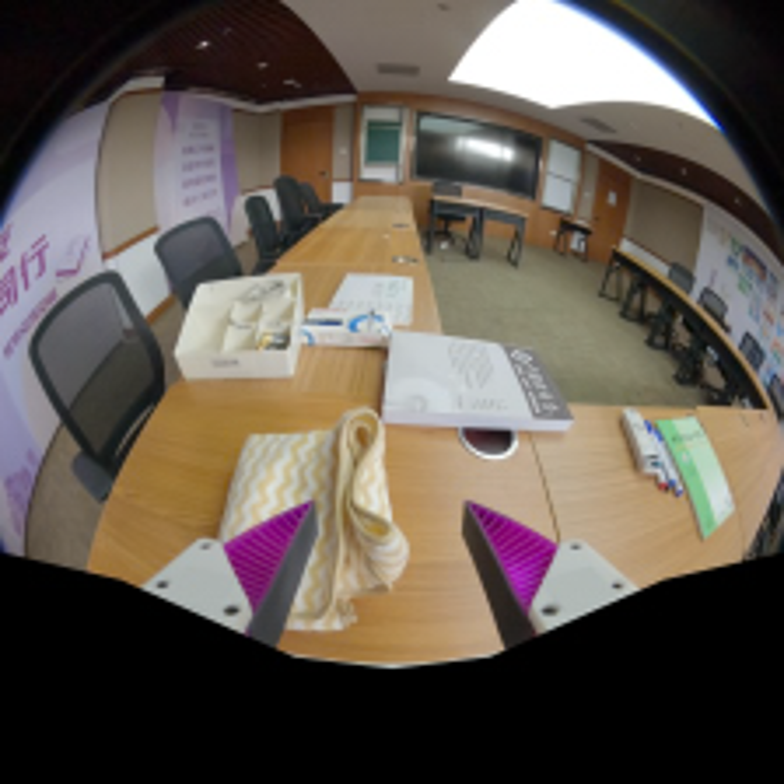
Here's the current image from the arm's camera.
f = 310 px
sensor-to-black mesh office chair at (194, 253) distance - 39.7 inches
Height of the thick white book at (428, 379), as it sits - 1.1 inches
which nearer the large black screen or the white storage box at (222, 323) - the white storage box
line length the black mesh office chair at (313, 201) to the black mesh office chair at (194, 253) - 78.6 inches
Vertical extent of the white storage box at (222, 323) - 4.3 inches
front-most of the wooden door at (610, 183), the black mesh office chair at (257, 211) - the black mesh office chair
